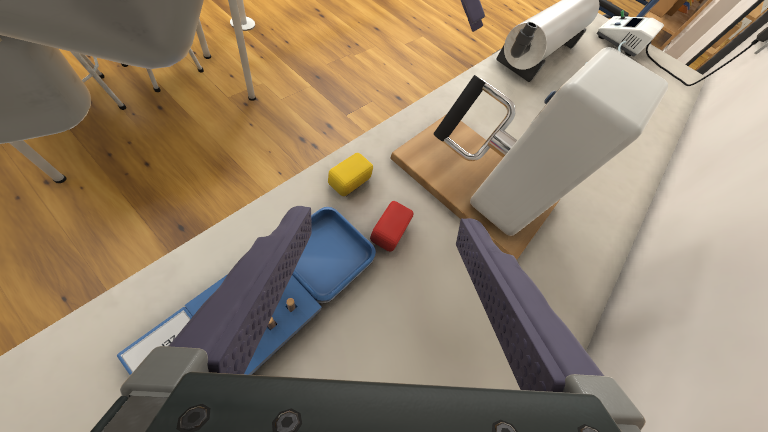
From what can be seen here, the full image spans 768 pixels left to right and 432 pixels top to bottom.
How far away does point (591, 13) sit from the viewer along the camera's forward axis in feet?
2.968

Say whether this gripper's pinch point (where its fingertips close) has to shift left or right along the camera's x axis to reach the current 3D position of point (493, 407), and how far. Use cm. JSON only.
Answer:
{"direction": "right", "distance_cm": 1.9}

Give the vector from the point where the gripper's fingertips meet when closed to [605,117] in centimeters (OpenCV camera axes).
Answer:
(24.3, -11.4, 16.6)

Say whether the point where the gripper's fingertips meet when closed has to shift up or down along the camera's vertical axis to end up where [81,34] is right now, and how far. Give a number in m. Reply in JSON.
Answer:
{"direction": "up", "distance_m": 0.055}

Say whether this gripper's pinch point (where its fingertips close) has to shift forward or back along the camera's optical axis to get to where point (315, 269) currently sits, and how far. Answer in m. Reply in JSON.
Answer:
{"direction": "forward", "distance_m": 0.287}

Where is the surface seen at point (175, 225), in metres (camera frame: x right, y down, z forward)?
(-0.902, 0.041, 1.312)

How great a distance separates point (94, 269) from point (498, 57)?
160.9 cm

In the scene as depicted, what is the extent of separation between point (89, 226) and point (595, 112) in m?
1.705

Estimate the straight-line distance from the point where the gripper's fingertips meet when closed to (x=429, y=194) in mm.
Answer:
422

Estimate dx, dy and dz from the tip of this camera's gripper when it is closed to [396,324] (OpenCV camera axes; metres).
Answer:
(0.018, 0.154, 0.277)

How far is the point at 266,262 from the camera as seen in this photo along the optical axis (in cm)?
11.0

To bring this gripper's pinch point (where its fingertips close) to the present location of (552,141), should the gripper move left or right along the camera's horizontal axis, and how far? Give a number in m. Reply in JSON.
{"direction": "right", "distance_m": 0.214}

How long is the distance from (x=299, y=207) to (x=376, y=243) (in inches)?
13.36

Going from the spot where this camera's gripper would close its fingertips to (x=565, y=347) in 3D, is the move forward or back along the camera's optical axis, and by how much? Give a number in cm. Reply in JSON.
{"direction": "back", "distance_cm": 8.4}

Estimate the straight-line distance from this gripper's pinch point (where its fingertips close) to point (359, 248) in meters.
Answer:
0.325

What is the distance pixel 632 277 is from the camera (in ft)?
1.765

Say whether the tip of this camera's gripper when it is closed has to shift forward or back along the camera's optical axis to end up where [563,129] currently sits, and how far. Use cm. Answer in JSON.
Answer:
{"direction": "forward", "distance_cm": 20.2}

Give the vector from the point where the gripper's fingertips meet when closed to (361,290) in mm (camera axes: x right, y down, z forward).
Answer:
(-35, 107, 292)

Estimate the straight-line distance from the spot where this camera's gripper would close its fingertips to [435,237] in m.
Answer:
0.378

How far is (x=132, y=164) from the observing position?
1.413m
